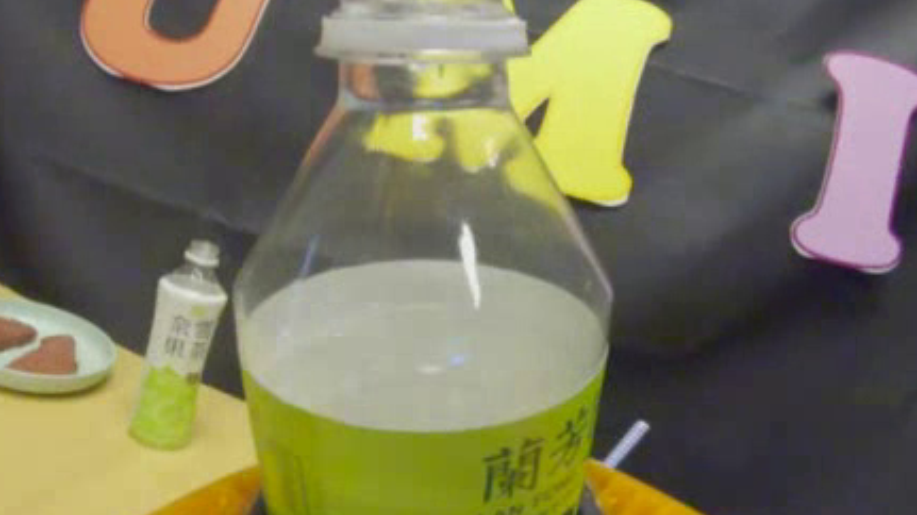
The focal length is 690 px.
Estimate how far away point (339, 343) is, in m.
0.097
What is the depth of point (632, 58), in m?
0.740
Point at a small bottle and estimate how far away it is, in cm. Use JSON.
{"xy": [418, 292], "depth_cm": 9.7}
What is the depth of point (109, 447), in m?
0.523
